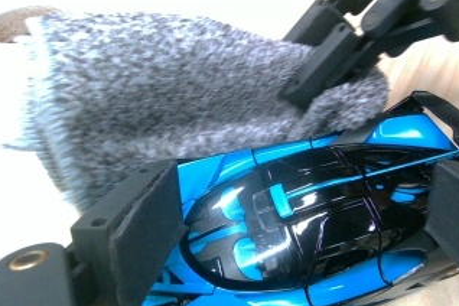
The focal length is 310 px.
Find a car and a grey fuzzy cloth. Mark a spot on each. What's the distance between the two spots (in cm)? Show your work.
Car: at (306, 247), depth ≈ 9.6 cm
Grey fuzzy cloth: at (156, 85), depth ≈ 11.2 cm
Difference in the image plane ≈ 7.4 cm
Depth difference = 11.2 - 9.6 = 1.6 cm
Distance = √(difference in the image plane² + depth difference²) = √(7.4² + 1.6²) = 7.6 cm
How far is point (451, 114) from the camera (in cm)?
13.2
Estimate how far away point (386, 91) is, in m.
0.133
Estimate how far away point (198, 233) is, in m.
0.100
